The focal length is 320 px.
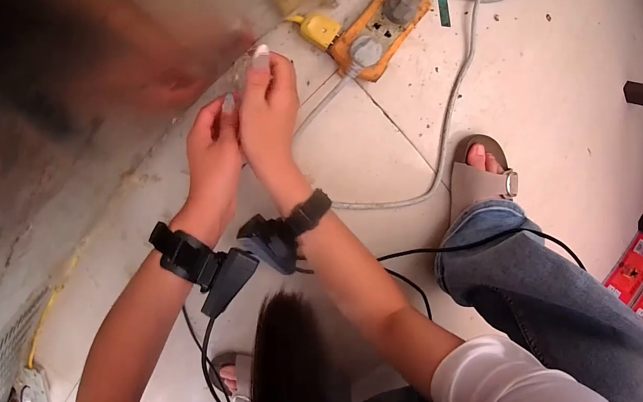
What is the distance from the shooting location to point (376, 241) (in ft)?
1.460

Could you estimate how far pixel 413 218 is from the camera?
1.458 ft

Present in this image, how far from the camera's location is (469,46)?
1.242ft

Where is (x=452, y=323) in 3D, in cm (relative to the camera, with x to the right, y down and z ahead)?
(21.8, 20.1, 47.3)

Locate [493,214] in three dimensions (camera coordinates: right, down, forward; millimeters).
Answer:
(225, 17, 378)

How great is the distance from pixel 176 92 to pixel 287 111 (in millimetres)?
113

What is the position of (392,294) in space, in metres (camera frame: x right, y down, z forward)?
(0.075, 0.098, 0.322)

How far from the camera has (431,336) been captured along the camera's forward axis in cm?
27.5

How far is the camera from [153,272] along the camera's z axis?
0.235 m

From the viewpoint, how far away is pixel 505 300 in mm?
327

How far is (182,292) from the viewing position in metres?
0.255

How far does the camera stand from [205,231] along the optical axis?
0.268 m

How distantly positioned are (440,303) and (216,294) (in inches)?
14.35

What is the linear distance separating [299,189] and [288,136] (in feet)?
0.179

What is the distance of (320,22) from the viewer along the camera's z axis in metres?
0.329

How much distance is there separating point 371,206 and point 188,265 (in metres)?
0.257

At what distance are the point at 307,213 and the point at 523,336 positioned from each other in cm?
26.4

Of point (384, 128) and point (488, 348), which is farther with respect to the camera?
point (384, 128)

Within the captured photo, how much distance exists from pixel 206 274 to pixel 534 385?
282mm
